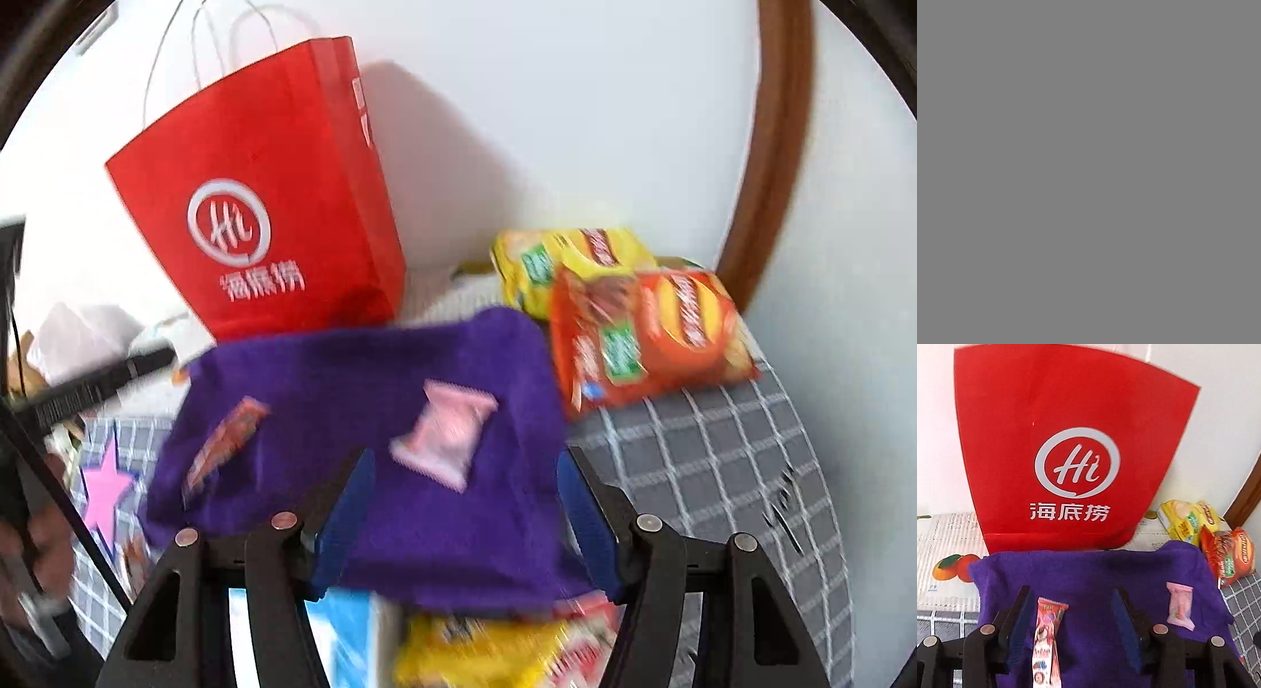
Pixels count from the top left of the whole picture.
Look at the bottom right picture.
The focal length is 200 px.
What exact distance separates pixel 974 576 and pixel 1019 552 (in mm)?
66

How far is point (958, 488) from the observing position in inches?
11.36

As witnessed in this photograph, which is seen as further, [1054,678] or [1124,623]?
[1054,678]

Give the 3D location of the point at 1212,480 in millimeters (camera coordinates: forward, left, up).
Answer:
(450, -323, 100)

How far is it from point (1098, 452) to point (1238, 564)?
34.9 centimetres

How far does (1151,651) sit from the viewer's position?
0.063 metres

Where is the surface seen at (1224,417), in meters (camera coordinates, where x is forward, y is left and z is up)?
(0.318, -0.291, 0.220)

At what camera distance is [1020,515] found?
228 mm

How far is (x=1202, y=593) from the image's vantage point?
0.268 metres

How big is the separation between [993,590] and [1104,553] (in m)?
0.153

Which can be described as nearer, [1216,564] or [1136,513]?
[1136,513]

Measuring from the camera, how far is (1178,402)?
0.527ft

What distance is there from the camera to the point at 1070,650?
0.638ft

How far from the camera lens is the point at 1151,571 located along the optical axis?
0.956ft

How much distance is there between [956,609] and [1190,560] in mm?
360

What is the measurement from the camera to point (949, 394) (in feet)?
0.607

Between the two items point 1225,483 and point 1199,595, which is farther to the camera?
point 1225,483
